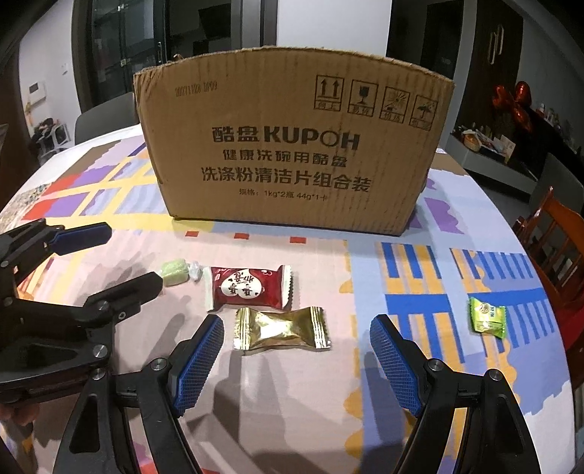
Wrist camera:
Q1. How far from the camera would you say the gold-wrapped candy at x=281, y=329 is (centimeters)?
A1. That's 14 cm.

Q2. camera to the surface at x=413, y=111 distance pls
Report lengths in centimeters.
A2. It's 12 cm away.

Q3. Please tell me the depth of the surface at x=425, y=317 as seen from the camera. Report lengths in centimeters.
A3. It's roughly 15 cm from the lens.

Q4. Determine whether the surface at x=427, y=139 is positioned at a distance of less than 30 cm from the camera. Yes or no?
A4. Yes.

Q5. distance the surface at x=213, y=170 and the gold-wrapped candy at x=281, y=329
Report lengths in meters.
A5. I get 0.13 m.

